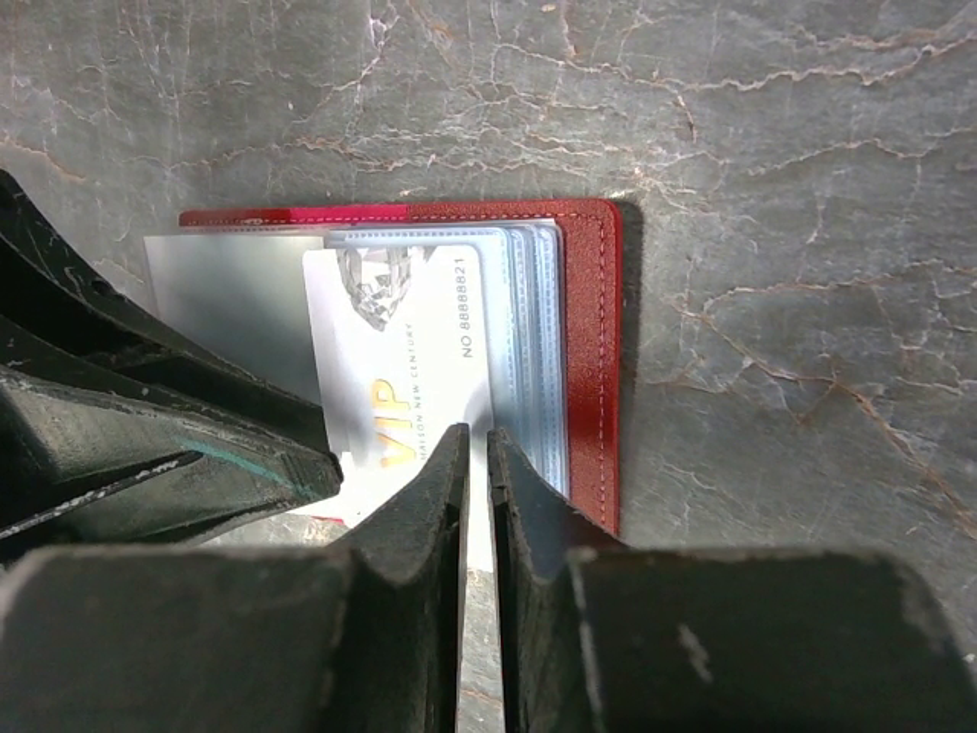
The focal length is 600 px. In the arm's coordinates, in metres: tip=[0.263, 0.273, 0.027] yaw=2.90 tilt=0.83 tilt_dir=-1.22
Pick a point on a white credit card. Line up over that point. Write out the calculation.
White credit card: at (394, 312)
Going straight down, the gripper lands at: (511, 420)
Gap right in the picture ≈ -0.024 m
Gap up in the picture ≈ 0.030 m
Picture right, in the arm's axes = (cos(yaw), sin(yaw)) = (cos(2.90), sin(2.90)) = (-0.971, 0.239)
Picture up, in the arm's axes = (-sin(yaw), cos(yaw)) = (-0.239, -0.971)
Move = gap right × picture right + gap up × picture up = -0.024 × (-0.971, 0.239) + 0.030 × (-0.239, -0.971) = (0.016, -0.035) m
Target = tip + move = (0.263, 0.273) + (0.016, -0.035) = (0.279, 0.238) m
Distance to move = √(0.016² + (-0.035)²) = 0.038 m
Already lined up (within 0.02 m)? 0.038 ≥ 0.02, so no
